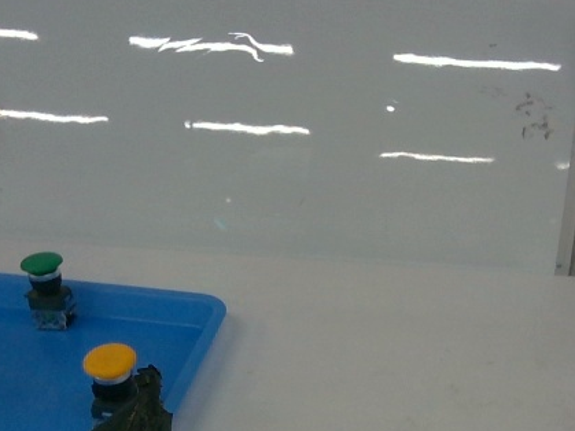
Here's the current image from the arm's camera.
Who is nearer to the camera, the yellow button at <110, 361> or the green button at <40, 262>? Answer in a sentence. Between the yellow button at <110, 361> and the green button at <40, 262>, the one closer to the camera is the yellow button.
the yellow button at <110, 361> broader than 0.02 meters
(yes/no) yes
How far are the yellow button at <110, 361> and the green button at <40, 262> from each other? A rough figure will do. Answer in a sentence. Measured point to point, the yellow button at <110, 361> and the green button at <40, 262> are 19 centimeters apart.
